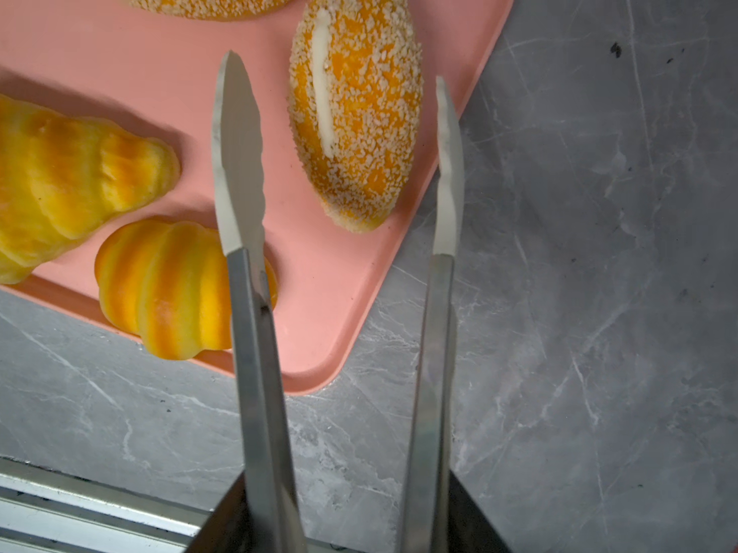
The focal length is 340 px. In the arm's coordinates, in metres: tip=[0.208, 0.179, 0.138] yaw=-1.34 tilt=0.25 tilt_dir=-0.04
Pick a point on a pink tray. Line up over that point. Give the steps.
Pink tray: pixel (88, 57)
Where the gripper would land: (327, 327)
Offset right in the picture ≈ -0.119 m
Offset up in the picture ≈ 0.141 m
Picture right, in the arm's axes = (cos(yaw), sin(yaw)) = (cos(-1.34), sin(-1.34)) = (0.229, -0.973)
Picture up, in the arm's axes = (-sin(yaw), cos(yaw)) = (0.973, 0.229)
Move = offset right × picture right + offset up × picture up = -0.119 × (0.229, -0.973) + 0.141 × (0.973, 0.229) = (0.110, 0.148) m
Target = tip + move = (0.208, 0.179) + (0.110, 0.148) = (0.318, 0.327) m
Length of the move = √(0.110² + 0.148²) = 0.184 m
Lined up before the move (within 0.02 m)? 0.184 ≥ 0.02, so no
